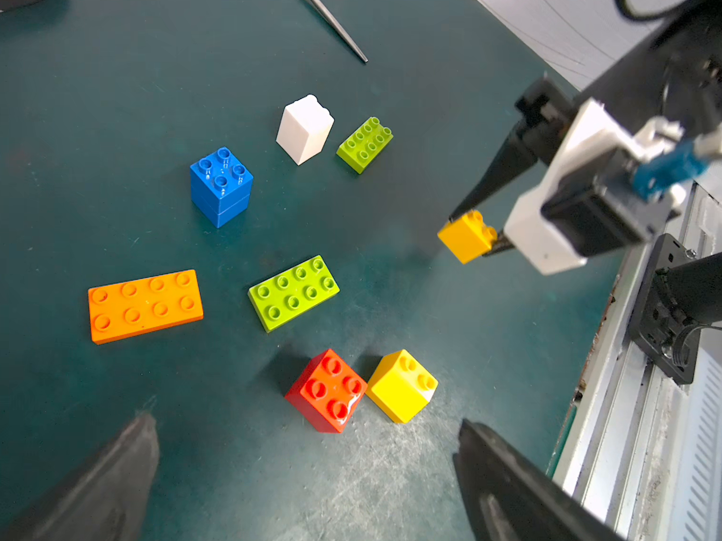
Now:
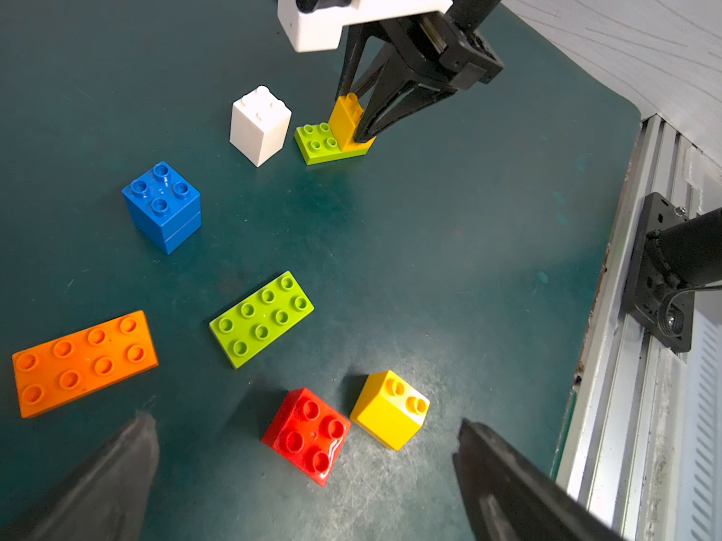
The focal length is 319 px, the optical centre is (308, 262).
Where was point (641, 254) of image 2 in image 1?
[648, 288]
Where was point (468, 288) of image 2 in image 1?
[479, 295]
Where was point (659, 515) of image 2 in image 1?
[650, 529]
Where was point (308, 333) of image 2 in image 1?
[332, 312]
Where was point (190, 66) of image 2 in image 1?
[248, 73]
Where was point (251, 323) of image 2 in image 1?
[284, 293]
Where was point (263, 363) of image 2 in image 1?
[291, 331]
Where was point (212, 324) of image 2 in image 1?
[251, 290]
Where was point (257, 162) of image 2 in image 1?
[298, 161]
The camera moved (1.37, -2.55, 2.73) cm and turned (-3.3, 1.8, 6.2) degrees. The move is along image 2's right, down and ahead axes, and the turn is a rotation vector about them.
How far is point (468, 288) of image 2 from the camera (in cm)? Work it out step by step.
In image 1: (479, 295)
Lens distortion: small
With the camera's turn undone = (479, 295) rotated by (3.3, -1.8, -6.2) degrees = (467, 258)
Disparity in y = 258 - 288 = -30 px
Pixels from centre = 258 - 262 = -4 px
Depth = (focal length · move down - pixels from centre · move ahead) / disparity = (319 · (-2.55) - (-4) · 2.73) / (-30) = (-813.45 - (-10.92)) / (-30) = -802.53 / (-30) = 26.8 cm
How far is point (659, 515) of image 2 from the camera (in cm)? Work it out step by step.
In image 1: (650, 529)
Lens distortion: small, but non-square pixels can throw off triangulation
Depth ≈ 23.6 cm
